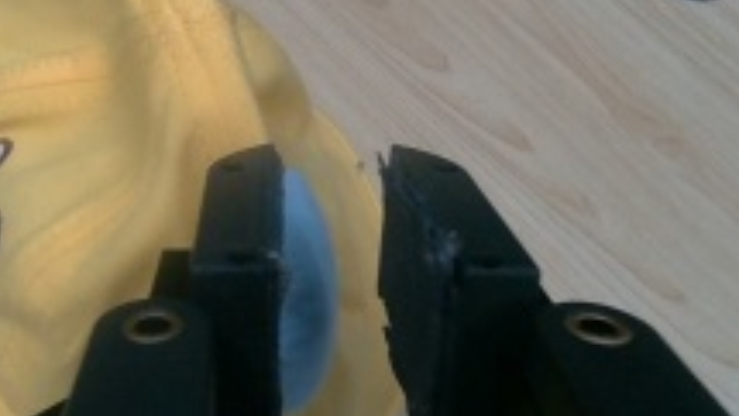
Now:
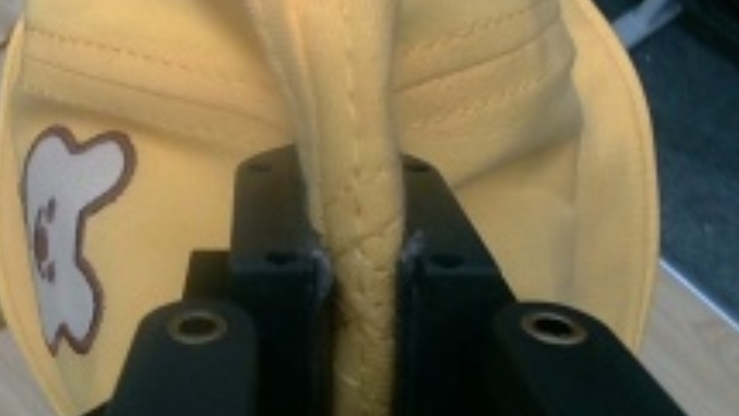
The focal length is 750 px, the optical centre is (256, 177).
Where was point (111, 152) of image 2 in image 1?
moved
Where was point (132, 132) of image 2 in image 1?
moved
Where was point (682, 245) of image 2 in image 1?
out of view
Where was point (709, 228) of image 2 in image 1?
out of view
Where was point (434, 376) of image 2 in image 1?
on the gripper
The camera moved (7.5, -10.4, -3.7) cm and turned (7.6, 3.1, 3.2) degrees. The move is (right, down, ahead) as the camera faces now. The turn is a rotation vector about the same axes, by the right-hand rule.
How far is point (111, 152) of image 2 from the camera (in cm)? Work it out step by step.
Match in image 1: it moved, so can't triangulate
Depth ≈ 13.6 cm
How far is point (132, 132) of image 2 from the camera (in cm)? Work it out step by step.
Match in image 1: it moved, so can't triangulate
Depth ≈ 13.5 cm
